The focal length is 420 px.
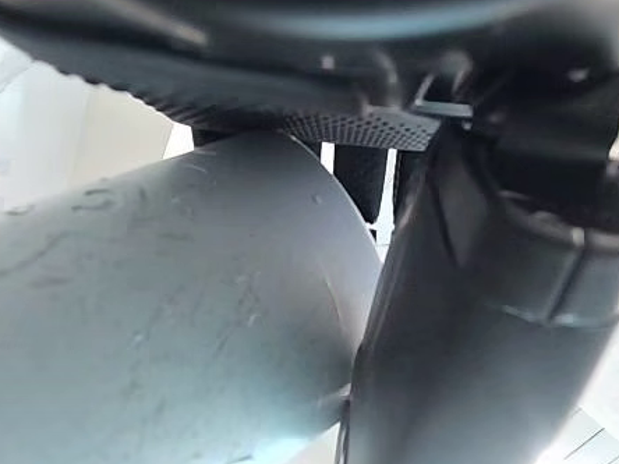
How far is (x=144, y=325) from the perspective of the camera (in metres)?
0.07

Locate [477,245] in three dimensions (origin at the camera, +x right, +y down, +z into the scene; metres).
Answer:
(0.021, 0.002, 0.050)

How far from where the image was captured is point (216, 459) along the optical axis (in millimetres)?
74

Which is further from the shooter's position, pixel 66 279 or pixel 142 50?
pixel 66 279

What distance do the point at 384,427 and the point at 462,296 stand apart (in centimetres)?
3.1

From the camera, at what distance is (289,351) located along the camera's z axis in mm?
80

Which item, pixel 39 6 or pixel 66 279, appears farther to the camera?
pixel 66 279

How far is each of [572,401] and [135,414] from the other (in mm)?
66

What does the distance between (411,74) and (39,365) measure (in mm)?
67

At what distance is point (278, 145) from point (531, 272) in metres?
0.07

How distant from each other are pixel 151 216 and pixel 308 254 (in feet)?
0.10

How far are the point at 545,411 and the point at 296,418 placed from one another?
0.04 metres

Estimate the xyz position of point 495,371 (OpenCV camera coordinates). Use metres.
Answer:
(0.026, 0.020, 0.056)

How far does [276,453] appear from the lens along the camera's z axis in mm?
81

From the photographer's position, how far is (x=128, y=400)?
69mm

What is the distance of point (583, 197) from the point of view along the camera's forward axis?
4.9cm

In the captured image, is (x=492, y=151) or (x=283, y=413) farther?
(x=283, y=413)

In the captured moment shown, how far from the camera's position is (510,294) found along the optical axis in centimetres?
5.0

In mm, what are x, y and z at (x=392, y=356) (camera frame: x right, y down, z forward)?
(13, 20, 65)

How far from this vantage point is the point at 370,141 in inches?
3.89

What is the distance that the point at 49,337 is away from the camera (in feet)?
0.23
